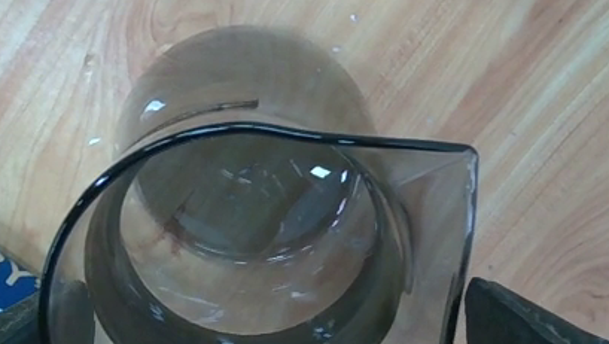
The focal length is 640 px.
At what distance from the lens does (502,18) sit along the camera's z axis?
0.747 ft

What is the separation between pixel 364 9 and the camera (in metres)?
0.222

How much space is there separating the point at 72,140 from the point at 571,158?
0.182 m

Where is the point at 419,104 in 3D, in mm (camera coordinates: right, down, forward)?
(41, -23, 233)

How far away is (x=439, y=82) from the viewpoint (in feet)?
0.758

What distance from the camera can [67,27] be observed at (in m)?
0.215

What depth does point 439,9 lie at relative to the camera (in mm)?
225

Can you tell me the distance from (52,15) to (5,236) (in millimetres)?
82

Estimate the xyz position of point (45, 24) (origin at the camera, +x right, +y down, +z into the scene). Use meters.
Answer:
(-0.087, -0.049, 0.214)

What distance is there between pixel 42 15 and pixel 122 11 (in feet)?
0.088

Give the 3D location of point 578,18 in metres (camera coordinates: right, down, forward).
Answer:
(0.095, -0.053, 0.230)

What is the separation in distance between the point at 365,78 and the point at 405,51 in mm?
16

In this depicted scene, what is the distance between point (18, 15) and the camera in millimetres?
212

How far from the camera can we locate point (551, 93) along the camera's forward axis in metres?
0.236

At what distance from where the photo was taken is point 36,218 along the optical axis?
0.230m

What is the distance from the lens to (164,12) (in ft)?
0.711

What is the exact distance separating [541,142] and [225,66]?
0.118 meters
